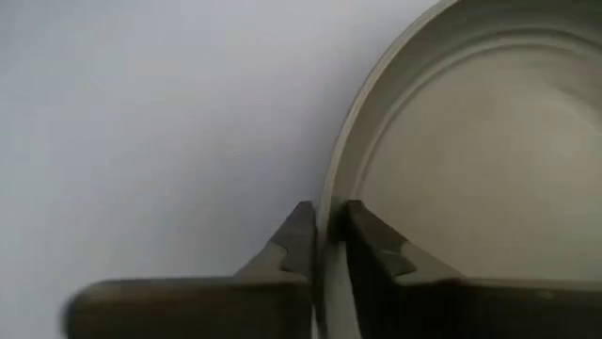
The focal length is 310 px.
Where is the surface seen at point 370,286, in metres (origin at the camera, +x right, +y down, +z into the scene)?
(0.018, 0.030, 0.077)

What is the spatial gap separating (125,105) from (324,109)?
0.069 metres

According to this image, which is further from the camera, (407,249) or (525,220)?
(525,220)

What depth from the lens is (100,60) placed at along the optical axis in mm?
101

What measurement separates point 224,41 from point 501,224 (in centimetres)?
12.4

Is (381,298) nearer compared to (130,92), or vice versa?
(381,298)

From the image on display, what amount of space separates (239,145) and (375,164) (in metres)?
0.049

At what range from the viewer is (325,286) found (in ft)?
0.290

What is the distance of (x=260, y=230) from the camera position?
11.1 centimetres

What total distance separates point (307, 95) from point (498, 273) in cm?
10.0

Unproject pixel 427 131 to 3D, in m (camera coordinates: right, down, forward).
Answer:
(0.046, -0.014, 0.110)

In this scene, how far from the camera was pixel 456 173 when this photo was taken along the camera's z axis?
11.3 cm

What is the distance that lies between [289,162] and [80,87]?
0.244ft

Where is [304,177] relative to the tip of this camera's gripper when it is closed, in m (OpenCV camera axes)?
(-0.009, -0.016, 0.003)

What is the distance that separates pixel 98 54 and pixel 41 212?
0.056 meters

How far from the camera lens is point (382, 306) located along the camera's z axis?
70 mm

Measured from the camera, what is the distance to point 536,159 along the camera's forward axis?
0.382 ft

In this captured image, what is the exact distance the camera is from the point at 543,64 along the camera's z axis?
11.2cm

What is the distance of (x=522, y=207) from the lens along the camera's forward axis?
0.117 metres

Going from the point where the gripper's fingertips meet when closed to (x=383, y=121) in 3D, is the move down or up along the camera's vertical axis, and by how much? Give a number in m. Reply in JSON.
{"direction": "up", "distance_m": 0.035}

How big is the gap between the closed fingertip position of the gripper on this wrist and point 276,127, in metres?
0.039

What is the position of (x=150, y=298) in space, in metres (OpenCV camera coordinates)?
(-0.017, 0.014, 0.034)

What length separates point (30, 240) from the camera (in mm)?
99

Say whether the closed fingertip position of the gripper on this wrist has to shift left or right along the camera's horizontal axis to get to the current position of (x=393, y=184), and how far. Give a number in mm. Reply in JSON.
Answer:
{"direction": "right", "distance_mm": 23}
